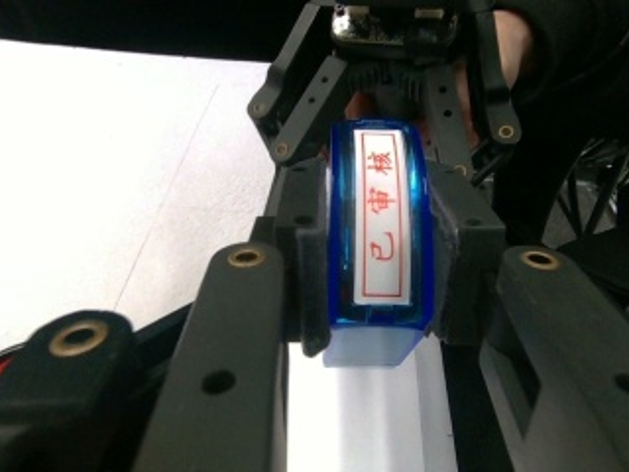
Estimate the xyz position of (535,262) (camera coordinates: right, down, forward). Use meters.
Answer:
(0.042, 0.005, 0.079)

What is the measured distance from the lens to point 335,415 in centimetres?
22.6

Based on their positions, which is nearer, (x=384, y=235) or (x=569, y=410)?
(x=569, y=410)

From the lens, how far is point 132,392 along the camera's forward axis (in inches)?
2.55

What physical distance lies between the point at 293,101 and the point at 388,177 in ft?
0.30

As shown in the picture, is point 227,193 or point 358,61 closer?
point 358,61

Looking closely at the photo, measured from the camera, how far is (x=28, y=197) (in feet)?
1.09

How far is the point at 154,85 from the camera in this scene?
45.0 cm

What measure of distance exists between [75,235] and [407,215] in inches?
11.06

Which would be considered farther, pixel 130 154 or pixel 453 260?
pixel 130 154

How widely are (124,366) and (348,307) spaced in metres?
0.05

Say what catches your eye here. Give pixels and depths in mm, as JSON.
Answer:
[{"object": "blue stamp", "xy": [380, 231], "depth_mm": 98}]

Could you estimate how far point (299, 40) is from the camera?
6.91 inches

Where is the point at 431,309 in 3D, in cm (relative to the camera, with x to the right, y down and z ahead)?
(2.7, 1.7, 9.5)

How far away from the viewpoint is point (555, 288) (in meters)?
0.07

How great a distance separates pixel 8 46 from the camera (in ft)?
1.62

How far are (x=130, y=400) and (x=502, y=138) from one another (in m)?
0.15

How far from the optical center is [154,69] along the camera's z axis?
18.56 inches
